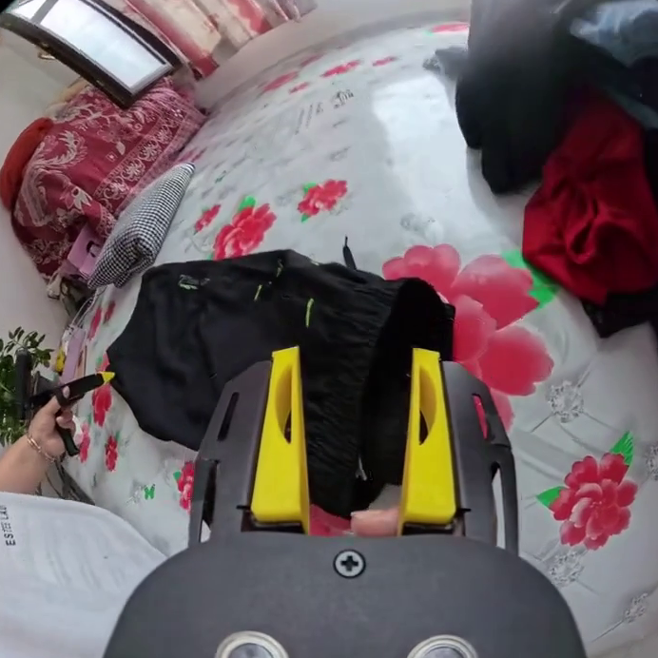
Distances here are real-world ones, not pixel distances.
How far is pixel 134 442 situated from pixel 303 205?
554mm

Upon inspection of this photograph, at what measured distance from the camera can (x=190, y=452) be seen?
0.341 metres

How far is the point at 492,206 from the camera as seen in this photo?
0.266 meters

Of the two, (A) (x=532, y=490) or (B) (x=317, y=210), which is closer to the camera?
(A) (x=532, y=490)

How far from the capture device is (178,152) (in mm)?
1178

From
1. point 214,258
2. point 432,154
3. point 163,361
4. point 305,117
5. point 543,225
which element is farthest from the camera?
point 305,117

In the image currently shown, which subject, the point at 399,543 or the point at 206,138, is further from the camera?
the point at 206,138

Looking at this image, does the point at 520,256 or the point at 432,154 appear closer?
the point at 520,256

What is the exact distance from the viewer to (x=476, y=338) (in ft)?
0.730

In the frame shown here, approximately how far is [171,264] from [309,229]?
0.354m

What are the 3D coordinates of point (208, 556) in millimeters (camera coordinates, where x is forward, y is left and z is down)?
(40, 26, 47)

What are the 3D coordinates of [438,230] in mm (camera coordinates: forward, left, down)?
(287, -127, -117)

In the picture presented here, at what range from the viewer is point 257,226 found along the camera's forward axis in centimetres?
46.3

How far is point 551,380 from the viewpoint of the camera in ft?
0.579

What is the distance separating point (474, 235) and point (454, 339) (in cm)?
12.8

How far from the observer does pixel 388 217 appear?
32.9cm

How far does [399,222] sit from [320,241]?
0.112 m

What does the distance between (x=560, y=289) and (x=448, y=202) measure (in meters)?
0.172

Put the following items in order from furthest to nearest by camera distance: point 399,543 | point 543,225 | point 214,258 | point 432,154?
point 214,258 > point 432,154 > point 543,225 > point 399,543

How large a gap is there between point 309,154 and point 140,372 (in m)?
0.558

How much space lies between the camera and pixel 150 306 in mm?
518

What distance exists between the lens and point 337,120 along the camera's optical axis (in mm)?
521

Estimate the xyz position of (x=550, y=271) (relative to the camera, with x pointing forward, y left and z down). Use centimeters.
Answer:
(19.9, -20.8, -6.0)
